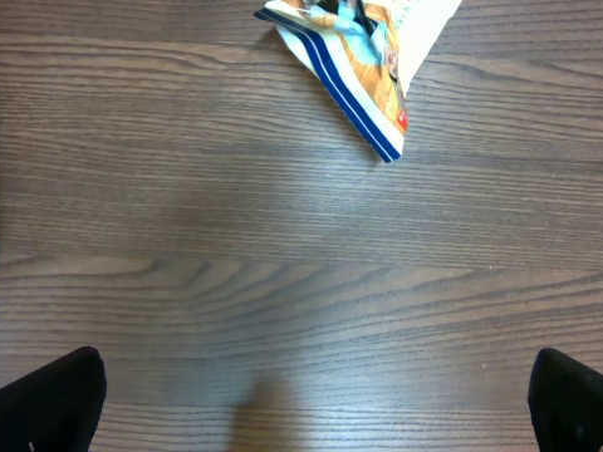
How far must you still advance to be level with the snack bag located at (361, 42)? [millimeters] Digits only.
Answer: 198
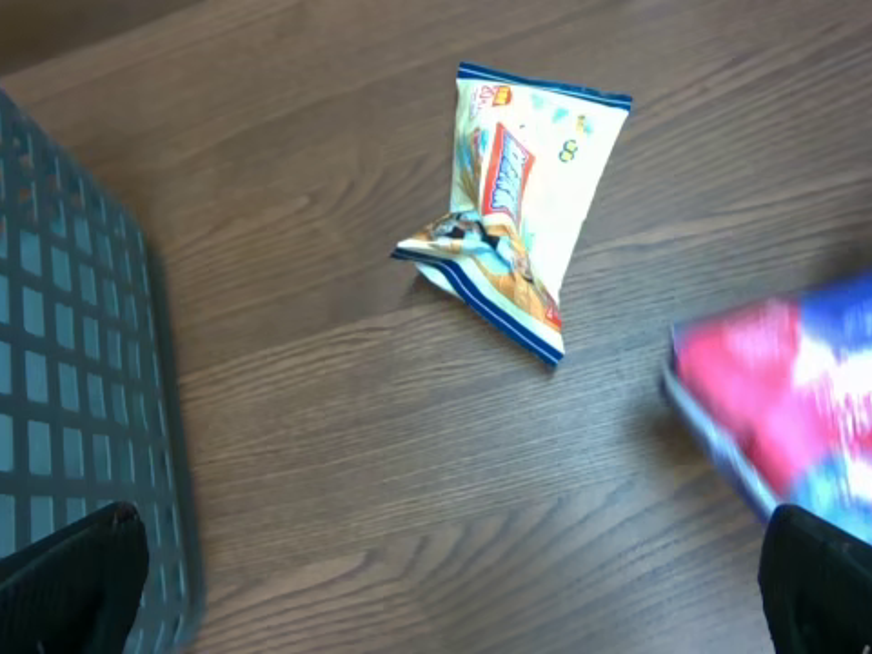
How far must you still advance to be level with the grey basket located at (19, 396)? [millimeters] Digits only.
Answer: 162
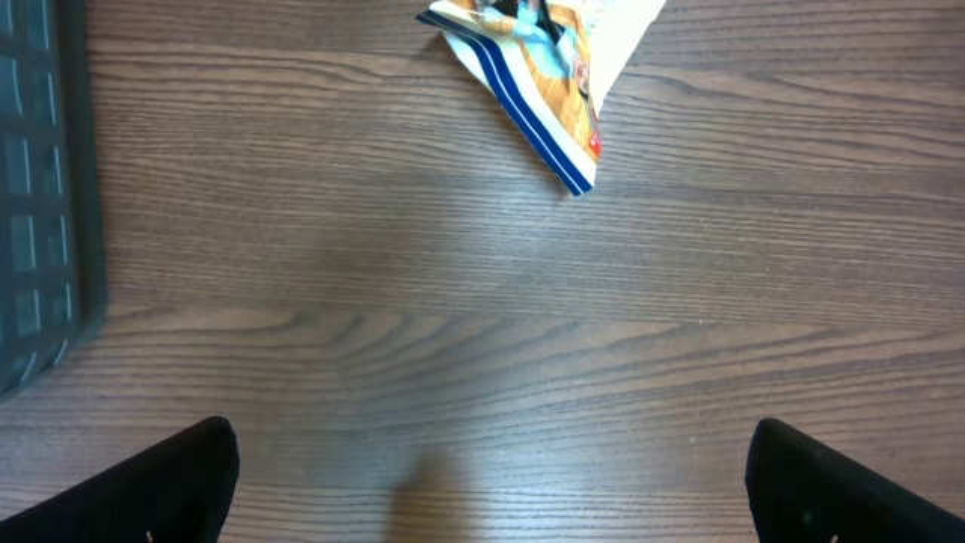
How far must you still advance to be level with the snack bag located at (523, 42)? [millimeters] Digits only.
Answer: 198
